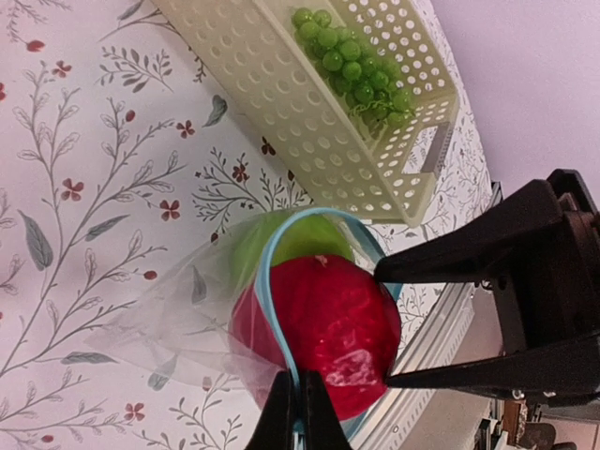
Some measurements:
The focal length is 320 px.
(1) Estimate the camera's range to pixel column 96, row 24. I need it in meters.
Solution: It's roughly 0.153 m from the lens.
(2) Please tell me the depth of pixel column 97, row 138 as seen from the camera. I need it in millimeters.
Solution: The camera is 159 mm from pixel column 97, row 138.
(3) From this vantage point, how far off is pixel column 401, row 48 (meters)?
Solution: 0.302 m or so.
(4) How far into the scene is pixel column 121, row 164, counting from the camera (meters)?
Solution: It's 0.168 m away.
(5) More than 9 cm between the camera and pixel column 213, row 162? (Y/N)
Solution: Y
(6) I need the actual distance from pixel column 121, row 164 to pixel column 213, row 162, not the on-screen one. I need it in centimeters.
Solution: Roughly 6.3 cm.
